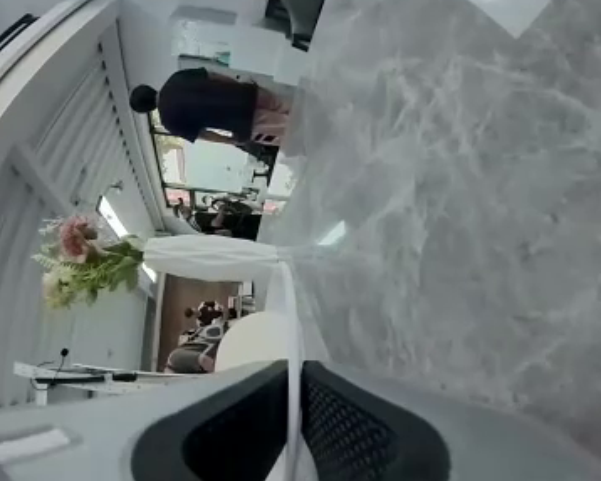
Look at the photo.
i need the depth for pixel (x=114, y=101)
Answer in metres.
I'd say 2.827 metres.
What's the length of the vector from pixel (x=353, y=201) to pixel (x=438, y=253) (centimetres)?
About 9.4 centimetres.
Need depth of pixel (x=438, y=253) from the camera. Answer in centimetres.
The camera is 11.3 centimetres from pixel (x=438, y=253).
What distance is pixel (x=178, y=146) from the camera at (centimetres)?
405.5 centimetres or so.
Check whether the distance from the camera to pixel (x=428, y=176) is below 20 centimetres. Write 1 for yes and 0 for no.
1
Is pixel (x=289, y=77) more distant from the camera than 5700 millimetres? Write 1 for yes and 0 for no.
0
